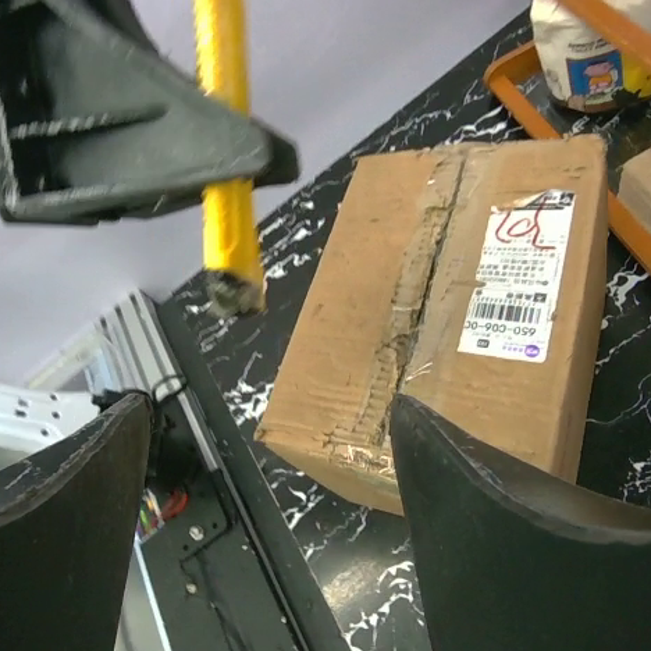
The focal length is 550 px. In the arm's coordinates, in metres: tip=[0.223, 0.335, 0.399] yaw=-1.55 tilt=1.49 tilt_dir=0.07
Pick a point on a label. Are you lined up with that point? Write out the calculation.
Label: pixel (507, 326)
Where the gripper would land if it went straight down: (499, 609)
Error right in the image ≈ 0.064 m
Error up in the image ≈ 0.129 m
Image right, in the arm's axes = (cos(yaw), sin(yaw)) = (cos(-1.55), sin(-1.55)) = (0.021, -1.000)
Image up, in the arm's axes = (-sin(yaw), cos(yaw)) = (1.000, 0.021)
Move = error right × image right + error up × image up = 0.064 × (0.021, -1.000) + 0.129 × (1.000, 0.021) = (0.130, -0.061) m
Target = tip + move = (0.223, 0.335) + (0.130, -0.061) = (0.353, 0.274) m
Distance to move = √(0.130² + (-0.061)²) = 0.144 m
Lined up (within 0.02 m)? 0.144 ≥ 0.02, so no
